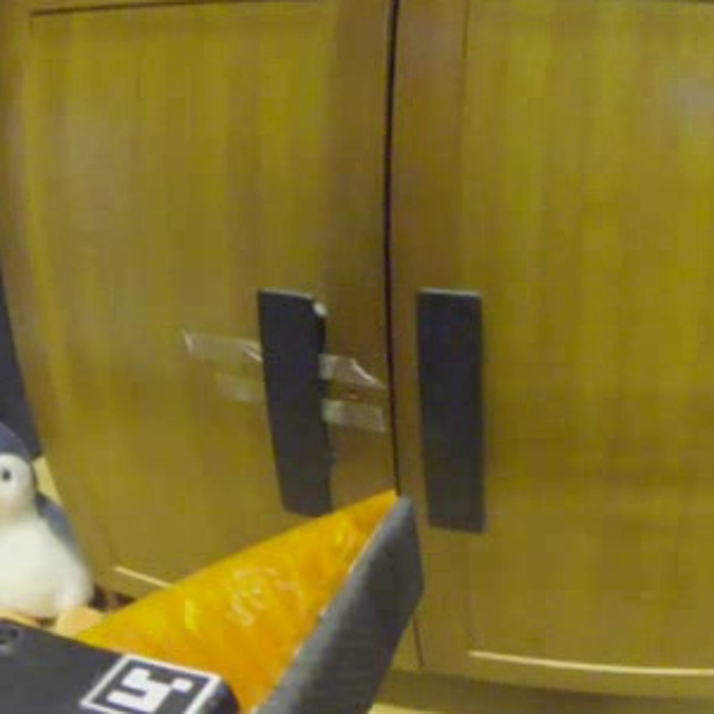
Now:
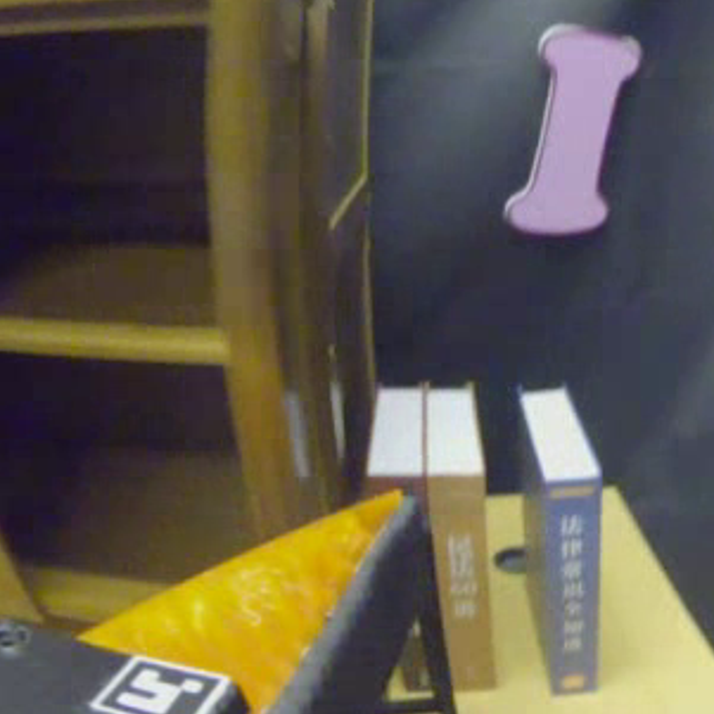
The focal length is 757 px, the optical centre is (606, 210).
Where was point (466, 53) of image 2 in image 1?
out of view
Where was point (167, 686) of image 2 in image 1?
on the gripper
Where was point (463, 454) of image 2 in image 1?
out of view
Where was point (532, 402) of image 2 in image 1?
out of view
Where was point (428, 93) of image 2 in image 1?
out of view
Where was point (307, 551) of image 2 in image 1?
on the gripper
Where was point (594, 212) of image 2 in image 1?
out of view
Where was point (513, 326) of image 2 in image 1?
out of view
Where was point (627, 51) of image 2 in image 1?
out of view
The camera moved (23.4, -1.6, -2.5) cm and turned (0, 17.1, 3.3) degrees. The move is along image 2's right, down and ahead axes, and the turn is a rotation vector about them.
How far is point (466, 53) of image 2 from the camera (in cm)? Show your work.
In image 1: out of view, so can't triangulate
Estimated depth ≈ 95.2 cm
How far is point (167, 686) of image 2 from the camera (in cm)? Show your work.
In image 1: it moves with the camera, so can't triangulate
Estimated depth ≈ 6.5 cm
